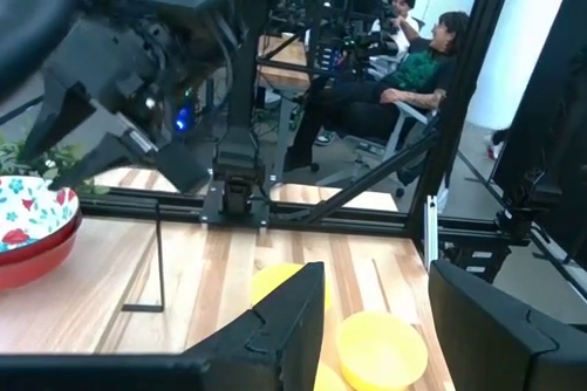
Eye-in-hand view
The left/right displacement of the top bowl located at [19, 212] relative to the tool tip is 32.9 centimeters left.
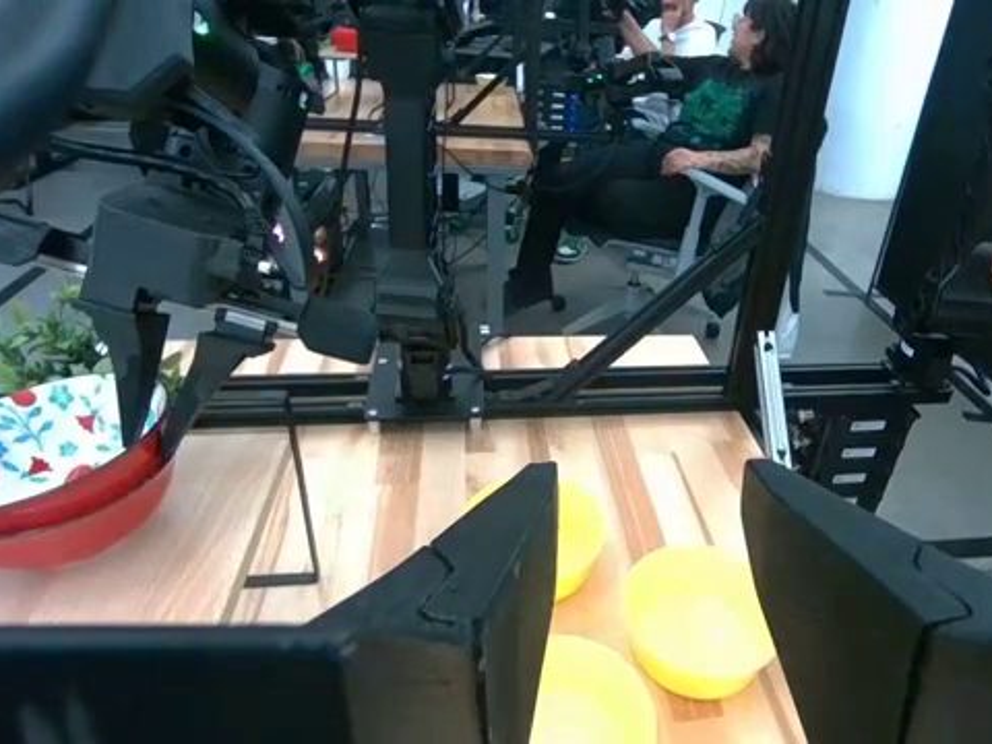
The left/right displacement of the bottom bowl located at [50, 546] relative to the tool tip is 26.6 centimeters left.
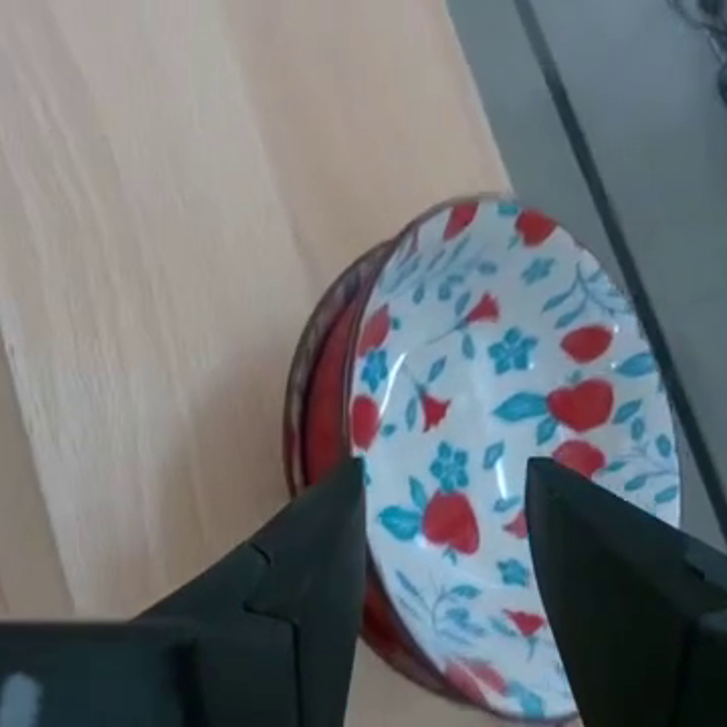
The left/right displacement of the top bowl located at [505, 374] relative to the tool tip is 2.7 centimeters right.
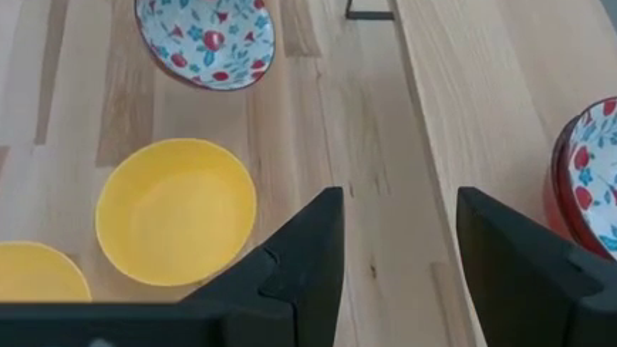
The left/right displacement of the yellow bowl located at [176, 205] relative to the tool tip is 16.5 centimeters left.
